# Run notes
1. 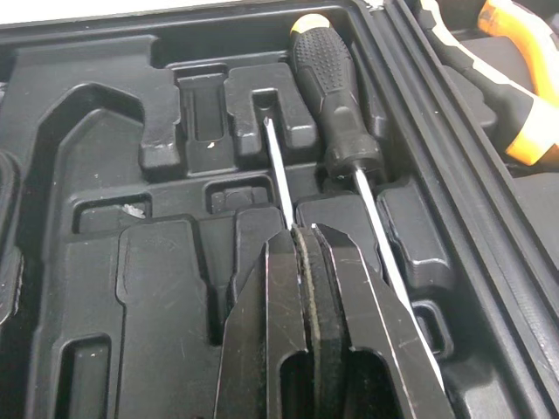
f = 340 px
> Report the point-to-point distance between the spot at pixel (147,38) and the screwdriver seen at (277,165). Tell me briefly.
Just about 9.1 centimeters.
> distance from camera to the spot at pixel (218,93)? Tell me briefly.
About 15.3 centimeters from the camera.
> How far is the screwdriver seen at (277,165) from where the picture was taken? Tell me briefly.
Around 12.5 centimeters.
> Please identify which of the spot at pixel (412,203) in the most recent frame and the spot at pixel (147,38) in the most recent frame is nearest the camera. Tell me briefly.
Pretty sure it's the spot at pixel (412,203) in the most recent frame.
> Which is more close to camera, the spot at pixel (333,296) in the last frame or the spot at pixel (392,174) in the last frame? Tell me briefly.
The spot at pixel (333,296) in the last frame sits closer.
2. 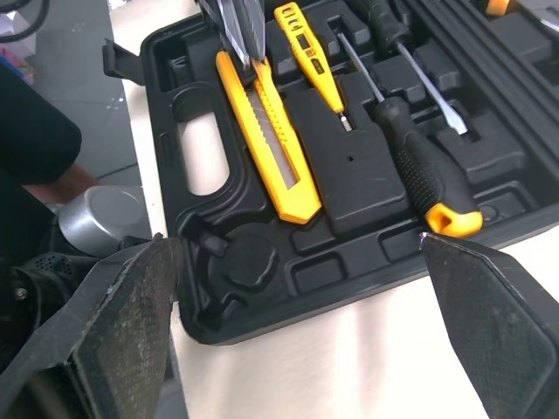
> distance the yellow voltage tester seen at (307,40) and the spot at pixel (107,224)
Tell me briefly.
27.9 centimeters or so.
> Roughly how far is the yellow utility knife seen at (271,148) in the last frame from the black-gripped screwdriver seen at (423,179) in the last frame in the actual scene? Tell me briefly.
Around 8.5 centimeters, point to point.
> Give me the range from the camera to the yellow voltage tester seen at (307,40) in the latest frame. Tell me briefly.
It's roughly 23.1 centimeters from the lens.
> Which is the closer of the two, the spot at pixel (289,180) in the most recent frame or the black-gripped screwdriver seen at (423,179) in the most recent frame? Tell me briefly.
The black-gripped screwdriver seen at (423,179) in the most recent frame is the nearer one.
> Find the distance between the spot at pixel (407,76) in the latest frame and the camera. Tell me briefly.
Roughly 19.7 centimeters from the viewpoint.
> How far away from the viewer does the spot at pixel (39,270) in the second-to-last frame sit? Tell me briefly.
Roughly 11.0 centimeters from the viewpoint.
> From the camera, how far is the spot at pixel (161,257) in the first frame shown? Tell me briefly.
Estimated at 10.4 centimeters.
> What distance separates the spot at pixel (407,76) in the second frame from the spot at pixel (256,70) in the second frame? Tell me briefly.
Estimated: 9.0 centimeters.
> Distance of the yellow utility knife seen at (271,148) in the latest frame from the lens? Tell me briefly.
Around 20.1 centimeters.
